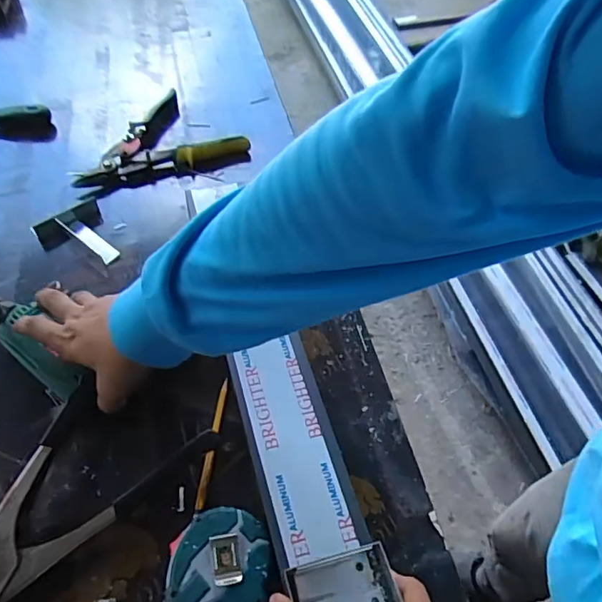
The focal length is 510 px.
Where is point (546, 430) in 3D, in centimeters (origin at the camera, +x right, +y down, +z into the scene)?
(57.4, 30.5, 119.8)

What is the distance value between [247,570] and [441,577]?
16.7 cm

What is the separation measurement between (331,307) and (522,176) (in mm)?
140

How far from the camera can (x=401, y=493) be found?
46.2cm

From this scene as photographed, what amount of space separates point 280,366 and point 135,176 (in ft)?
1.24

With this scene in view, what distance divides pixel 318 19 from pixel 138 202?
6.889ft

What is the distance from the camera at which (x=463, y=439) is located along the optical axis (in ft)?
4.28

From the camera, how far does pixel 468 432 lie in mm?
1319

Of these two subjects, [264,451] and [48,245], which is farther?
[48,245]

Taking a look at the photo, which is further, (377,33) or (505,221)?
(377,33)

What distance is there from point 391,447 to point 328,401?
75mm

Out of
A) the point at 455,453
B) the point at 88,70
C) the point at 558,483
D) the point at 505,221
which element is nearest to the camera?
the point at 505,221

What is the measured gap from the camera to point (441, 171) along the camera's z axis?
23.8 cm

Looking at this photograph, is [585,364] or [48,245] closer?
[48,245]

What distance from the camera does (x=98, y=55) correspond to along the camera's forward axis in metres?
0.90

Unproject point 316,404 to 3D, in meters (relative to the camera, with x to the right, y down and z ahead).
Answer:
(0.014, 0.095, 0.460)

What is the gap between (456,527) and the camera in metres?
1.17

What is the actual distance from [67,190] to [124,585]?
0.49m

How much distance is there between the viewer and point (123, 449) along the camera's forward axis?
469mm

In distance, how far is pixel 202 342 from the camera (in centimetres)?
35.5

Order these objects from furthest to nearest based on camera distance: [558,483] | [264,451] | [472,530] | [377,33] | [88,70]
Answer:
[377,33], [472,530], [88,70], [558,483], [264,451]

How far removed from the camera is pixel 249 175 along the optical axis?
0.73 metres

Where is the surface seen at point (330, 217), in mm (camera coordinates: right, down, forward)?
(16, -45, 274)
